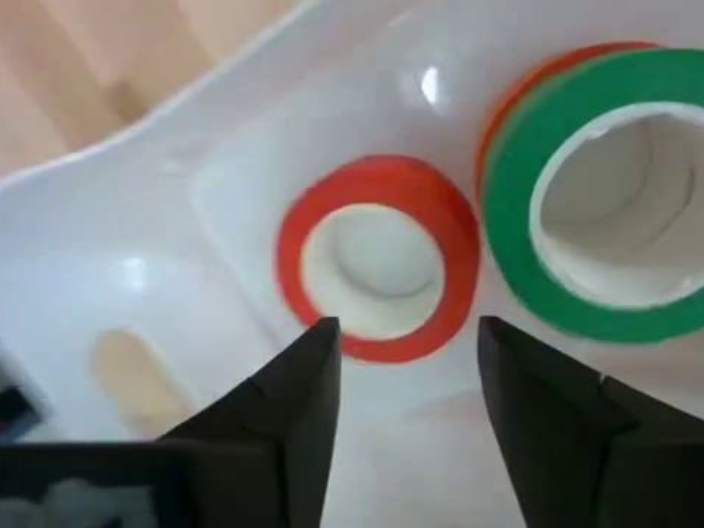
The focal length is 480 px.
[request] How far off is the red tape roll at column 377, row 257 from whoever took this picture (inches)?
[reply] Maybe 6.4 inches.
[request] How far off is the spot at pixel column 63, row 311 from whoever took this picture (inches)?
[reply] Maybe 8.5 inches.
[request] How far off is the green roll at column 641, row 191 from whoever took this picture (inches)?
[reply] Maybe 5.3 inches.
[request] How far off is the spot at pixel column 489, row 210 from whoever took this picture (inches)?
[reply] Maybe 3.8 inches.
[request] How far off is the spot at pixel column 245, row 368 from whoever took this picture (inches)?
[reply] Maybe 8.0 inches.
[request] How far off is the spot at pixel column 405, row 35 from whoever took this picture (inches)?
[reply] Maybe 5.5 inches.
